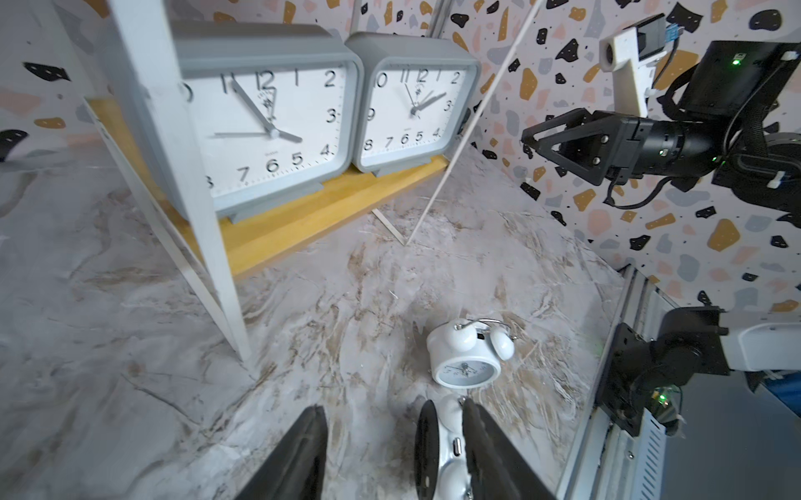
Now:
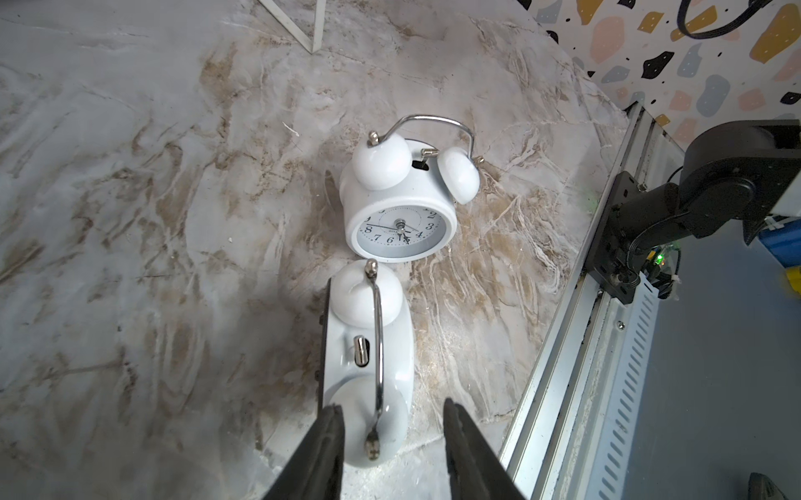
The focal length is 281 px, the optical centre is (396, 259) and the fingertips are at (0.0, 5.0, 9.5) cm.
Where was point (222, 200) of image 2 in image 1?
[357, 340]
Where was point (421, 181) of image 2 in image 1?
[481, 346]
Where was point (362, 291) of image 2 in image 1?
[457, 412]
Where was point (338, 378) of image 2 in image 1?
[445, 461]
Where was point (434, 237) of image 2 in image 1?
[484, 375]
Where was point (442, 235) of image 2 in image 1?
[490, 375]
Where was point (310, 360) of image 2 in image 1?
[405, 453]
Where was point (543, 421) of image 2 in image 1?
out of view
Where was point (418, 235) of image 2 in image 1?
[474, 372]
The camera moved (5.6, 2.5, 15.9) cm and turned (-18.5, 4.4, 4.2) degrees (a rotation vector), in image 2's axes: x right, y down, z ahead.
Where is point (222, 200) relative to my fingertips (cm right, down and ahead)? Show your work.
Same point in image 1: (357, 340)
Lens distortion: small
Corrected for the turn = (357, 340) rotated by (18.5, -4.4, -4.2) degrees = (339, 251)
Shift in x = 339 - 222 = 117 px
Pixels from centre = 339 - 396 = -57 px
Depth = (focal length * move right - pixels from centre * move ahead) / shift = (281 * 5.6 - (-57) * 15.9) / 117 = (1573.6 - (-906.3)) / 117 = 2479.9 / 117 = 21.2 cm
Right of the camera ≈ -13.1 cm
Down from the camera ≈ -4.2 cm
From the fingertips = (right, down, depth) - fingertips = (-13.1, -4.2, 21.2) - (0.0, 5.0, 9.5) = (-13.1, -9.2, 11.7) cm
Between the fingers? no
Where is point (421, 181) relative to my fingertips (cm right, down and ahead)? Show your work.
Same point in image 1: (481, 346)
Lens distortion: small, but non-square pixels can throw off triangulation
Depth by eye ≈ 17.2 cm
Right of the camera ≈ 1.6 cm
Down from the camera ≈ -4.5 cm
From the fingertips = (right, down, depth) - fingertips = (1.6, -4.5, 17.2) - (0.0, 5.0, 9.5) = (1.6, -9.5, 7.7) cm
Between the fingers? no
